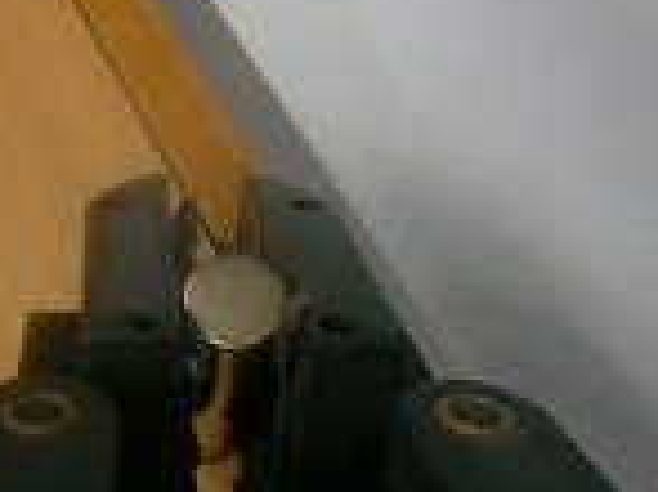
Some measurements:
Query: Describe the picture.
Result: A dark gripper's jaws are around a round, silvery metal piece, with a wood-coloured surface on the left and a pale grey area on the right.
Query: For the log: distance between the surface at column 64, row 257 and the small round metal peg seen at column 235, row 292 (millimetres)?
Result: Estimated: 30 mm.
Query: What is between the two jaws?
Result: A round, silvery metal piece.
Query: Compute the depth of the surface at column 396, row 480 in camera coordinates. Report lengths in millimetres.
Result: It's roughly 72 mm from the lens.
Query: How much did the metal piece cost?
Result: I can't tell its price from the photo.
Query: Between the surface at column 261, row 154 and the surface at column 91, row 462, what's the distance (millimetres)?
Result: That's roughly 87 mm.
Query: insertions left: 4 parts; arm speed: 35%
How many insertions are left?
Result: There are 4 parts left to insert.
